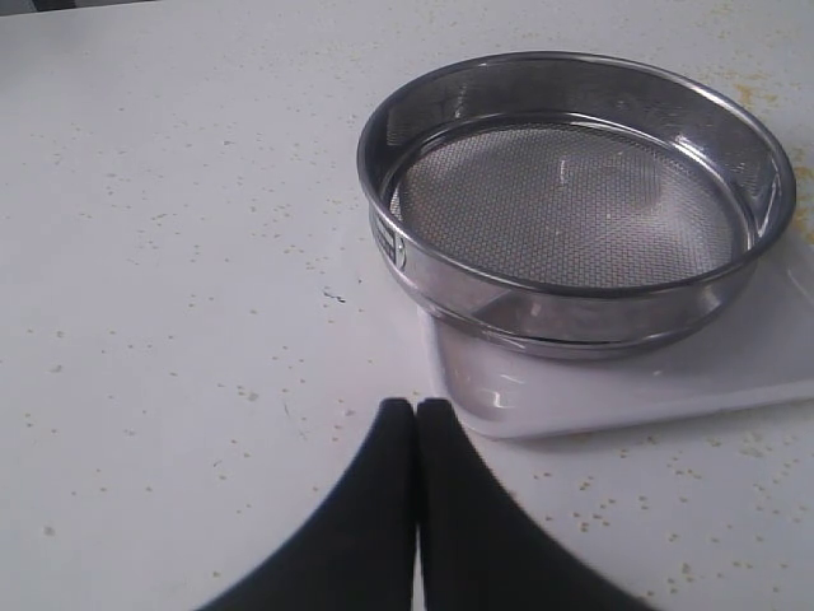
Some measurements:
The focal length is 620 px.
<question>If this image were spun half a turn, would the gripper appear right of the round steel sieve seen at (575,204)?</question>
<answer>Yes</answer>
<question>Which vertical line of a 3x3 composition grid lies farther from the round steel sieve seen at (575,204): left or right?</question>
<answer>Left</answer>
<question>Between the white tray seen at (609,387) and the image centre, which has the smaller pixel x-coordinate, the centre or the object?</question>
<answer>The centre</answer>
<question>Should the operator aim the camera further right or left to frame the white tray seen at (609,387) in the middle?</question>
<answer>Right</answer>
